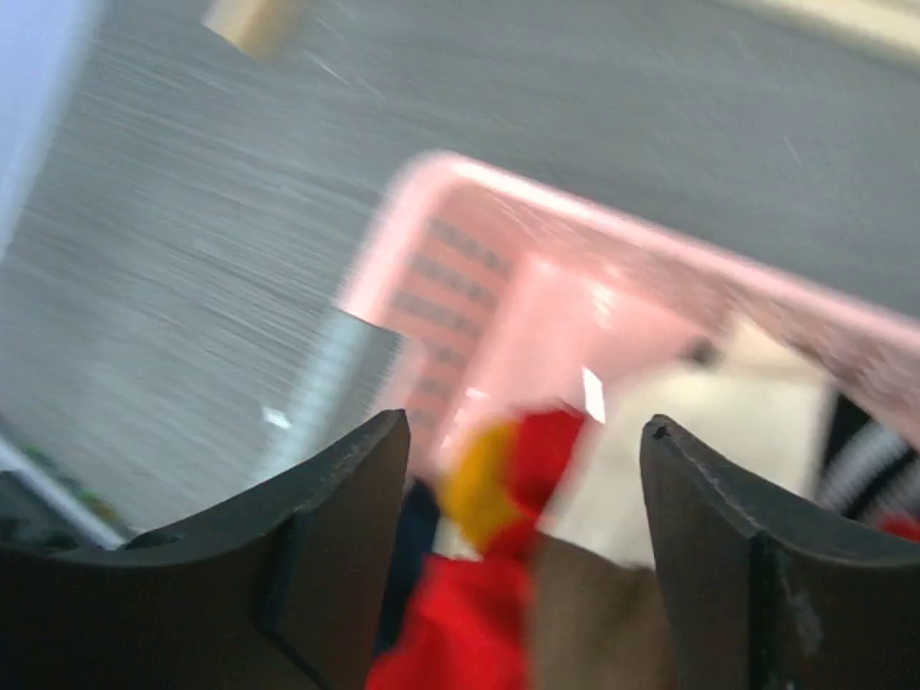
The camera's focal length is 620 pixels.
Prompt: Is the gripper going to be short of the pink basket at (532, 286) even after moving 2 inches in the direction it points? Yes or no?
Response: Yes

